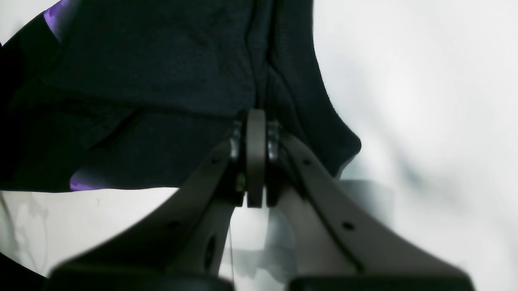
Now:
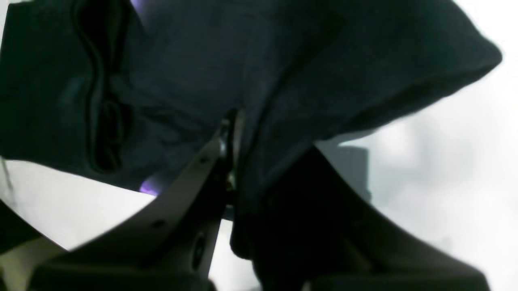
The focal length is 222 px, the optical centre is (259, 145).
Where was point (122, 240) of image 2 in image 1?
on the gripper
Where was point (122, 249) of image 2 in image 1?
on the gripper
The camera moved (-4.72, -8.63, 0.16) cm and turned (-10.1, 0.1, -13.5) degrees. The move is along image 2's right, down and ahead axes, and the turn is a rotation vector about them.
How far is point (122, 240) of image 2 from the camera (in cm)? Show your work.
Match in image 1: it moves with the camera, so can't triangulate
Depth by eye: about 5.1 cm
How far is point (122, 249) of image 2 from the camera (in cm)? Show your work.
Match in image 1: it moves with the camera, so can't triangulate
Depth by eye: about 4.8 cm
